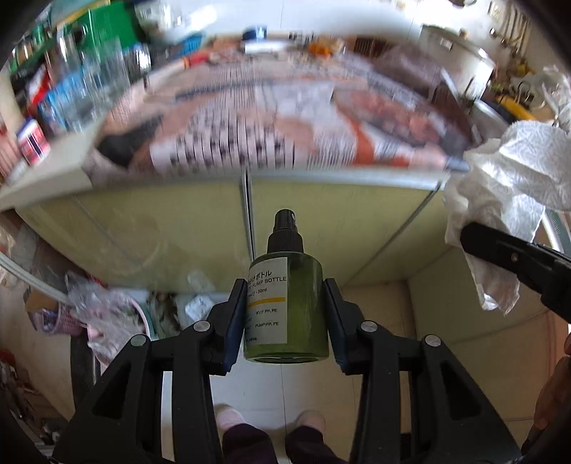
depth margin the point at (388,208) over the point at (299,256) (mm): 261
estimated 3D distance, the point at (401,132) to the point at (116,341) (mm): 909
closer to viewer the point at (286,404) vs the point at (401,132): point at (401,132)
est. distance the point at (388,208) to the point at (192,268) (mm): 487
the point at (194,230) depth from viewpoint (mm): 377
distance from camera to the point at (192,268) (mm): 540
